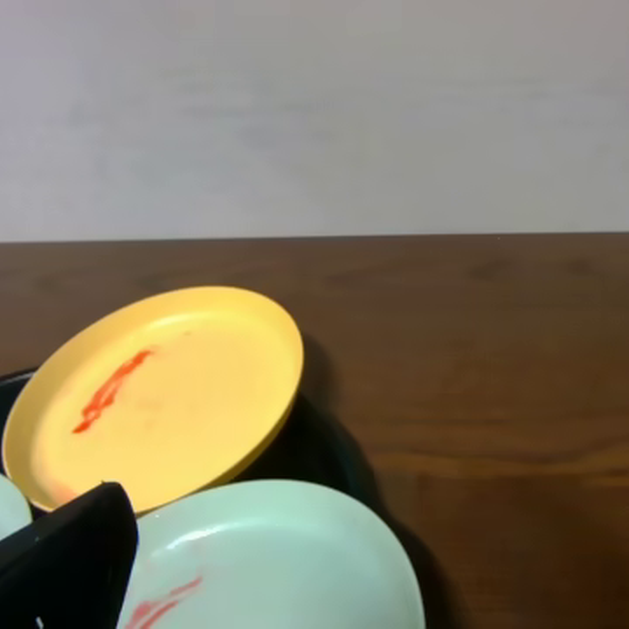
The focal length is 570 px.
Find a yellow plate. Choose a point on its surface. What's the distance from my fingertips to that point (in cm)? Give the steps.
Where the fingertips would meet: pixel (395, 520), depth ≈ 9.5 cm
Yellow plate: pixel (158, 393), depth ≈ 36.0 cm
Ahead = object depth - fingertip depth = 36.0 - 9.5 = 26.5 cm
Right of the fingertips ≈ -15.2 cm
Down from the fingertips ≈ 1.7 cm
Total distance = sqrt(ahead^2 + right^2 + down^2) = sqrt(26.5^2 + (-15.2)^2 + 1.7^2) = 30.6 cm
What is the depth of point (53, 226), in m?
0.642
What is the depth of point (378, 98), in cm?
54.5
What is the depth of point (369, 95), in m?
0.543
